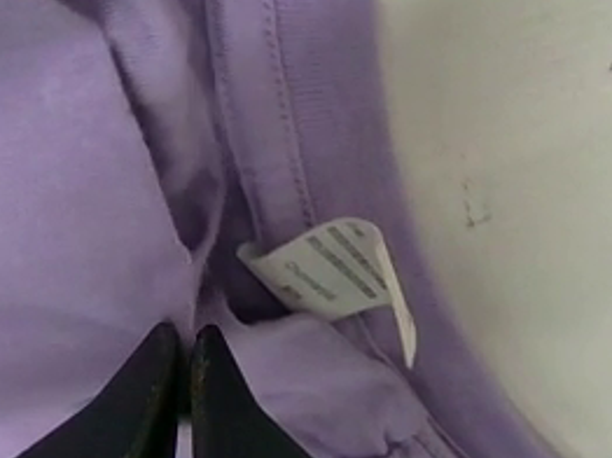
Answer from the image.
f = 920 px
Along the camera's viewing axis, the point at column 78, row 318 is 6.2 in out.
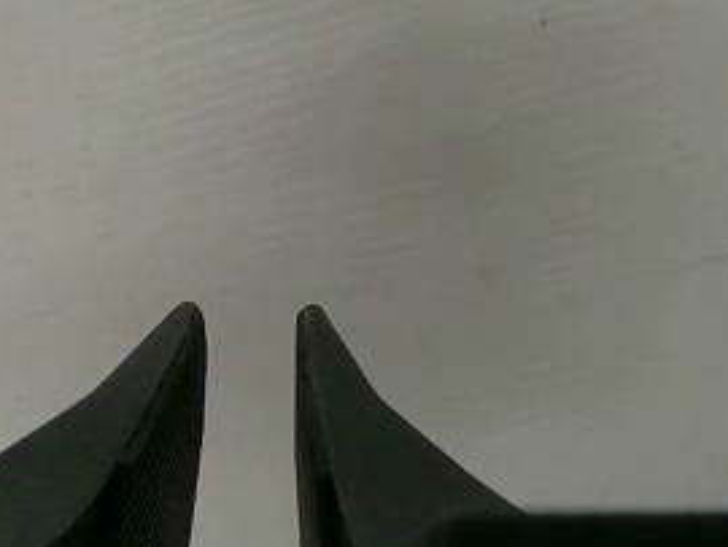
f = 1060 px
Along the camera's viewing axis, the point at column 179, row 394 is 4.4 in out.
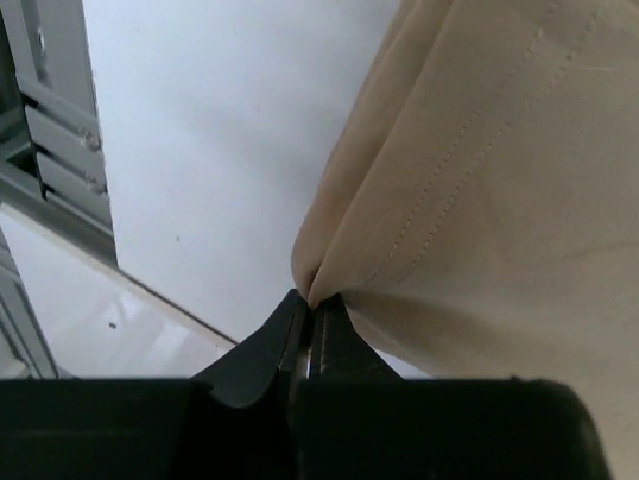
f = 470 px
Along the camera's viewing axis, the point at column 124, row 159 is 7.0 in out.
